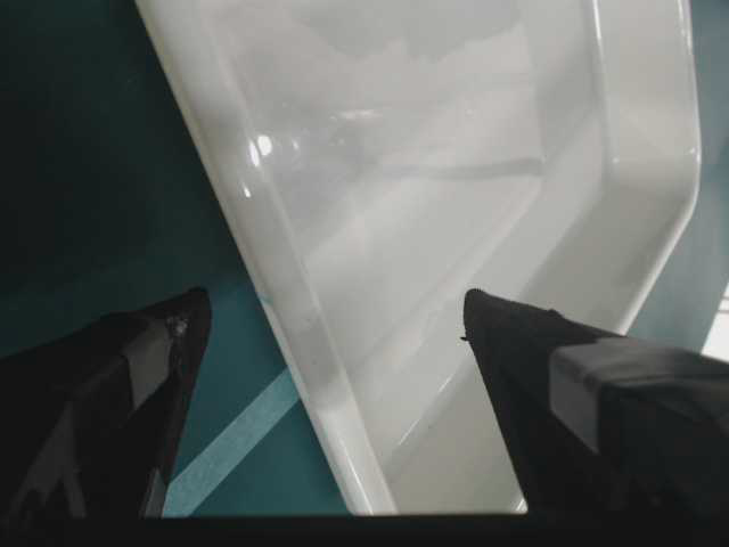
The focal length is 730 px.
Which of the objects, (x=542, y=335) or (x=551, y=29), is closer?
(x=542, y=335)

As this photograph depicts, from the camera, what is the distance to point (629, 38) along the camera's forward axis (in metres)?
0.313

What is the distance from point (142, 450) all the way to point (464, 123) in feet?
0.520

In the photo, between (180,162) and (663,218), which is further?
(663,218)

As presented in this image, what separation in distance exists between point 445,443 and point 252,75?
0.139 metres

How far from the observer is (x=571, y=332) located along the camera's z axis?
0.395 ft

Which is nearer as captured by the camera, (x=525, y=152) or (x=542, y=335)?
(x=542, y=335)

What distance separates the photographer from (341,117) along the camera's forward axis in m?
0.194

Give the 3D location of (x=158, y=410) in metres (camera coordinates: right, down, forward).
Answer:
(-0.035, 0.026, 0.132)

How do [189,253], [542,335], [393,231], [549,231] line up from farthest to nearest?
[549,231] > [393,231] > [189,253] > [542,335]

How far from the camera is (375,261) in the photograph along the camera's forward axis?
0.699ft

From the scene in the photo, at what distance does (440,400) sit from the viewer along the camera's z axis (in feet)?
0.819

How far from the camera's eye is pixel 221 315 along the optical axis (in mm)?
172

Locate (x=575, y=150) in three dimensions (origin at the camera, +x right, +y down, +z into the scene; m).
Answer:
(0.097, -0.051, 0.314)

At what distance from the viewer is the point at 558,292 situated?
0.297m

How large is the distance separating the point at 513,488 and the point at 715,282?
367mm

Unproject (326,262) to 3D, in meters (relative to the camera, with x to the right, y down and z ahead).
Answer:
(-0.007, -0.002, 0.197)

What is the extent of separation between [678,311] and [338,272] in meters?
0.330

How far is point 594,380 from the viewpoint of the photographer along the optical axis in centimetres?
9.7

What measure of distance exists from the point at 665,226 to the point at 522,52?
117 mm

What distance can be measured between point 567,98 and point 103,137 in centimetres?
21.6

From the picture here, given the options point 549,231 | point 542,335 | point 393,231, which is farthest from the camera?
point 549,231

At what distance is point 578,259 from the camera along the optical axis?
311mm
